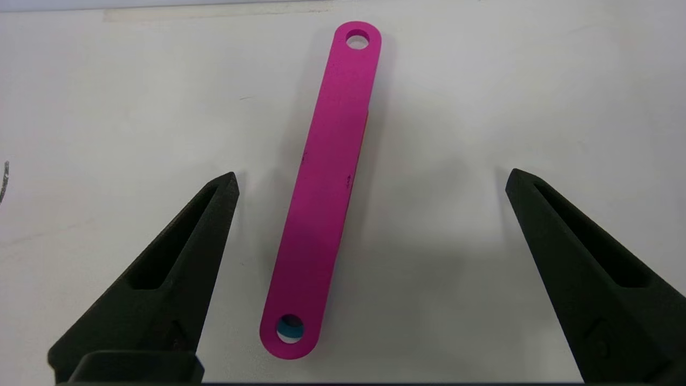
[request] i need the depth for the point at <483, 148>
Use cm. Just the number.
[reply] 14.8
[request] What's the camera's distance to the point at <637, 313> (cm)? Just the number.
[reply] 7.0
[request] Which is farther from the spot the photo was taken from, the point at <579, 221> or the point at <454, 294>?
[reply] point at <454, 294>
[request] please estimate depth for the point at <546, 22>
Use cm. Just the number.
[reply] 16.7
